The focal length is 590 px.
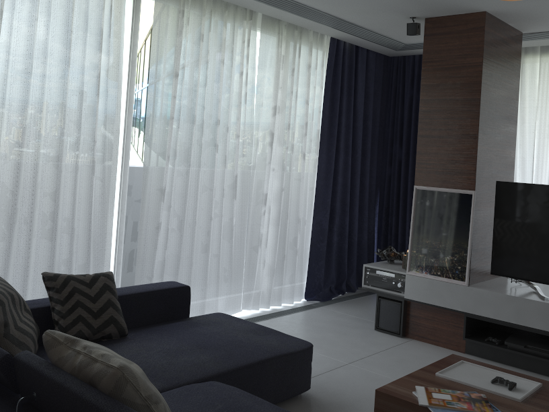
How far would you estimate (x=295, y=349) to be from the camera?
11.2ft

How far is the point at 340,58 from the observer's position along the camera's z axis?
18.9 ft

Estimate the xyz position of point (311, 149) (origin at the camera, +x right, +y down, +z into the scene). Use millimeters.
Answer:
(348, -534, 5624)

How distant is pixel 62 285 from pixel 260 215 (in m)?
2.27

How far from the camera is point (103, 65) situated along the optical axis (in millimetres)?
3931

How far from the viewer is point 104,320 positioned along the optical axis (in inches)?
125

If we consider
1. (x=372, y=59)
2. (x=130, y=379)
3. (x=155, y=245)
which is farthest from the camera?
(x=372, y=59)

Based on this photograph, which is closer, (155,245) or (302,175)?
(155,245)

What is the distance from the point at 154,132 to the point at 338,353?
80.8 inches

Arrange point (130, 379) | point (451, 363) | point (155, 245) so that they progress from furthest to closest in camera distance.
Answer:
1. point (155, 245)
2. point (451, 363)
3. point (130, 379)

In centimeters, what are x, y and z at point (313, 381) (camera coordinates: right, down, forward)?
(24, 107, 377)

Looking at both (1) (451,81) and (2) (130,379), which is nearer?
(2) (130,379)

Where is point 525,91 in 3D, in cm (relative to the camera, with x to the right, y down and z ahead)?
(240, -109, 563)

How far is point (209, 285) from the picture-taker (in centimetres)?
487

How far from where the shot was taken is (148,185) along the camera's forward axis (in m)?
4.30

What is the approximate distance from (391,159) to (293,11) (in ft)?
7.83

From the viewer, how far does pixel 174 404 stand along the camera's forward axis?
2.52 meters

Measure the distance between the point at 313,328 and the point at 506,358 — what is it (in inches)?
57.0

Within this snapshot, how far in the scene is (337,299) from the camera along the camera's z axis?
5.99 m

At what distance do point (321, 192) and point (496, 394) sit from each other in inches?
126

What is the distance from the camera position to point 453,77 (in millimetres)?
4519

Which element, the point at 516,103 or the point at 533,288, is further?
the point at 516,103

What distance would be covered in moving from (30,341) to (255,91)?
10.6 feet
